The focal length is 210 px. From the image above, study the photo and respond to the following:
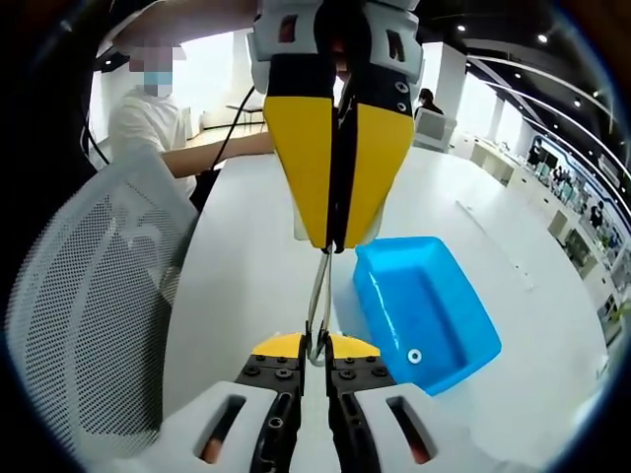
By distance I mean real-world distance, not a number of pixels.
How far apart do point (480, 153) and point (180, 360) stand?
3.477 m

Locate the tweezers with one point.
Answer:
[319,290]

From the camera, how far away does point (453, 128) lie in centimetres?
165.8

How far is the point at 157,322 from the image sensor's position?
0.602 ft

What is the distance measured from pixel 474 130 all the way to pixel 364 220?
17.050ft

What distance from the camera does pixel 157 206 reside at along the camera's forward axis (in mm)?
232

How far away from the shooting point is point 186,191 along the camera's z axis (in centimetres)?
69.1

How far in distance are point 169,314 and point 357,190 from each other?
0.276 m

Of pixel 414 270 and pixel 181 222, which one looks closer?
pixel 414 270

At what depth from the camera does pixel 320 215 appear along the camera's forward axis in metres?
0.061

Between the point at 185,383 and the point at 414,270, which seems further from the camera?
the point at 414,270

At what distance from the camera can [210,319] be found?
18.8cm

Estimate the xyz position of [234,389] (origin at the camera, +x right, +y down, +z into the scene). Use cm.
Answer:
(-2.8, 5.0, 5.3)

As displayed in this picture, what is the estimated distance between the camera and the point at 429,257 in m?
0.246

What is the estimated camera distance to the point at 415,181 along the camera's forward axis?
1.603 ft

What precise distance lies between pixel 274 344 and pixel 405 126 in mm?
105

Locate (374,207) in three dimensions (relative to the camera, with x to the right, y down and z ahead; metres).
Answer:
(0.017, -0.010, 0.062)

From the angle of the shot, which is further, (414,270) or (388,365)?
(414,270)
